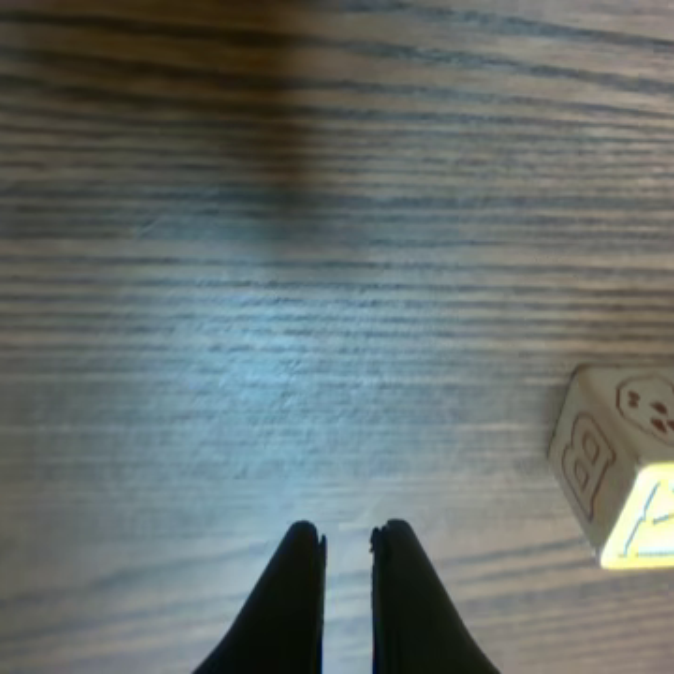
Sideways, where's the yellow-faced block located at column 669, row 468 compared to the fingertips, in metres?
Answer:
right by 0.061 metres
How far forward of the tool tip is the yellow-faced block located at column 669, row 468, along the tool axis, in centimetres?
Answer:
1.8 centimetres
